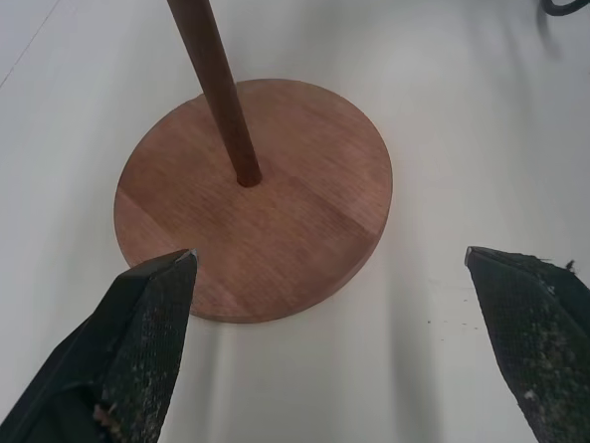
From the surface at (x=221, y=333) to the surface at (x=386, y=237) it is 8.6 centimetres.
Given the surface at (x=309, y=321) and the surface at (x=129, y=134), the farther one from the lens is the surface at (x=129, y=134).
In terms of distance to the camera, between the surface at (x=221, y=397) and the surface at (x=518, y=54) the larger belongs to the surface at (x=518, y=54).
The nearer to the camera, of the surface at (x=221, y=333) and the surface at (x=82, y=242), is the surface at (x=221, y=333).
The distance from the surface at (x=518, y=54) to the surface at (x=129, y=134) is 23.5 centimetres.
The camera's distance to the surface at (x=386, y=237) comes out to 18.3 centimetres.
